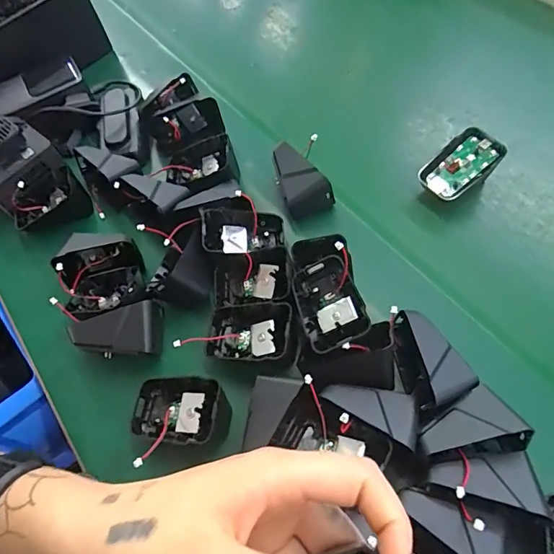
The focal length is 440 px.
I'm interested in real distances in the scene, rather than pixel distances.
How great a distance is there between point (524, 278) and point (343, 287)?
0.162m

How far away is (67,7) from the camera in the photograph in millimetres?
499

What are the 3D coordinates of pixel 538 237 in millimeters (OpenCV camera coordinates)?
(227, -34, 385)

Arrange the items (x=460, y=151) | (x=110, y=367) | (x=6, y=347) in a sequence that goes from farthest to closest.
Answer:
(x=6, y=347) → (x=460, y=151) → (x=110, y=367)

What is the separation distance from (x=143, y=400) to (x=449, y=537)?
8.54 inches

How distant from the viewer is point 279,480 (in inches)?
7.03

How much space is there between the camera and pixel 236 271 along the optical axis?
1.217 feet

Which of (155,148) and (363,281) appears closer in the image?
(363,281)

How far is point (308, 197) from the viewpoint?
38.7 centimetres

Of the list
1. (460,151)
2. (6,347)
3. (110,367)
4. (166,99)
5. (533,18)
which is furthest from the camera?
(533,18)

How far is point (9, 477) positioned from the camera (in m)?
0.225

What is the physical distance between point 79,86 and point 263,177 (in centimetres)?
22.7

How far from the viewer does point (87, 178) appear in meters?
0.452

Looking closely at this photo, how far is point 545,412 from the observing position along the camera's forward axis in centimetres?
32.7

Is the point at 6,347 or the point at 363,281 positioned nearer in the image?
the point at 363,281

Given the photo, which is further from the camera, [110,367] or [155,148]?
[155,148]

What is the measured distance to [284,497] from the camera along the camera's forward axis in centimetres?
17.8

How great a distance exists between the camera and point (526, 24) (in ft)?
2.285

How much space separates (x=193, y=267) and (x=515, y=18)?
0.681m

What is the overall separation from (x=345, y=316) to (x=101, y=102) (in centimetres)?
36.0

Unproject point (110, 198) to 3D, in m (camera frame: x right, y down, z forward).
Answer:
(-0.167, -0.079, 0.442)

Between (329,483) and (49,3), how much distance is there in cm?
55.8

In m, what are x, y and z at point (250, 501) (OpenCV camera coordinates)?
(-0.010, 0.089, 0.175)
